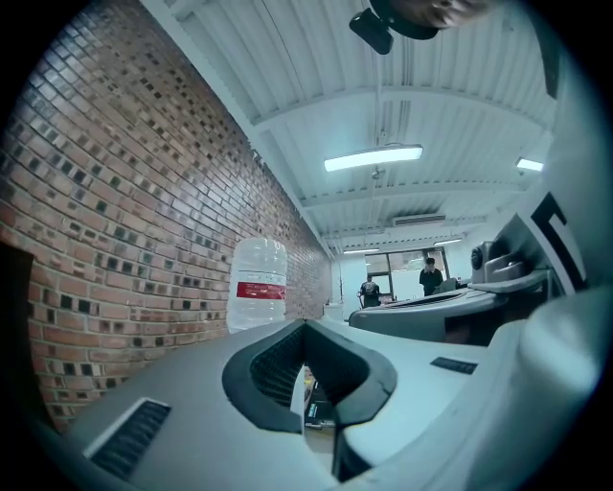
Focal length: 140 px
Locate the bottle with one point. 259,284
